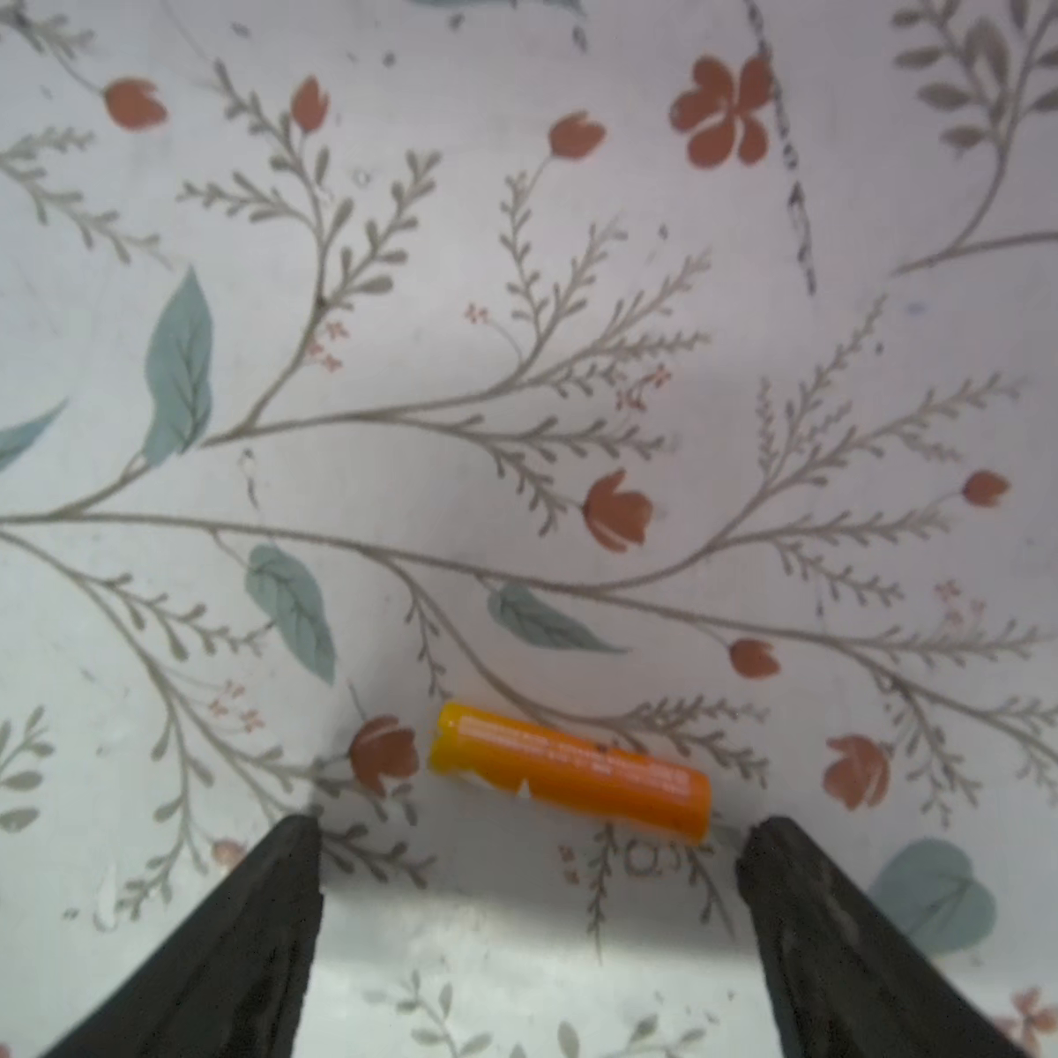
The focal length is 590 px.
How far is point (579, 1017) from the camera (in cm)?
10.0
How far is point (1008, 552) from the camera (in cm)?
9.5
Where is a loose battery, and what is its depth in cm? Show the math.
Pixel: (571, 778)
Edge pixels: (435, 735), (710, 811)
Size in pixels = √((710 − 435)² + (811 − 735)²) = 285 px
Actual size ≈ 4.5 cm
Distance = focal length × actual size / size in pixels = 590 × 4.5 / 285 = 9.3 cm
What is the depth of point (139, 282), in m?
0.095
